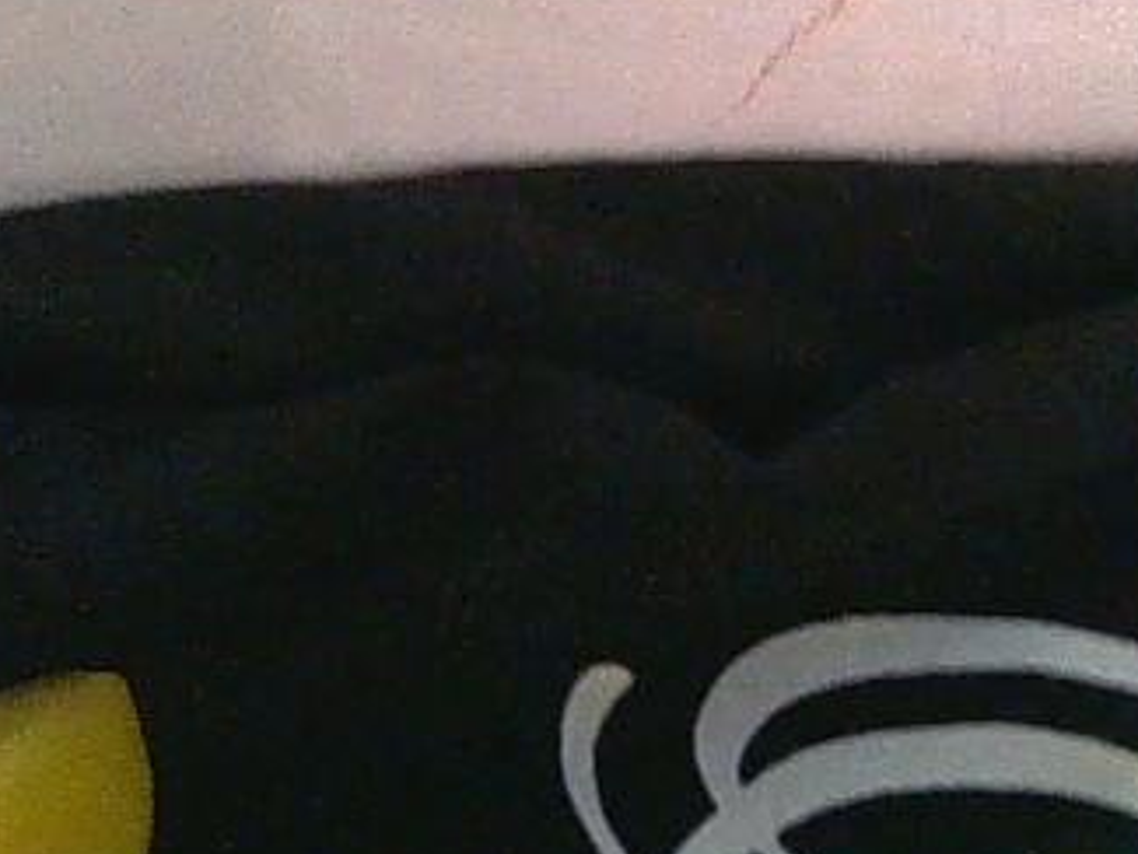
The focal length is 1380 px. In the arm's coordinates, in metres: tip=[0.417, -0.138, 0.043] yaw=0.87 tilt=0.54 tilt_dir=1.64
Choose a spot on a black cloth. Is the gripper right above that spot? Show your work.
Black cloth: pixel (355, 467)
Going straight down, the gripper lands at: (582, 667)
Gap right in the picture ~ -0.017 m
Gap up in the picture ~ 0.017 m
Picture right, in the arm's axes = (cos(yaw), sin(yaw)) = (cos(0.87), sin(0.87)) = (0.645, 0.764)
Picture up, in the arm's axes = (-sin(yaw), cos(yaw)) = (-0.764, 0.645)
Move = gap right * picture right + gap up * picture up = -0.017 * (0.645, 0.764) + 0.017 * (-0.764, 0.645) = (-0.024, -0.002) m
Goal = tip + move = (0.417, -0.138) + (-0.024, -0.002) = (0.393, -0.140) m
Length of the move = sqrt((-0.024)**2 + (-0.002)**2) = 0.024 m
Lined up (within 0.02 m)? 0.024 >= 0.02, so no
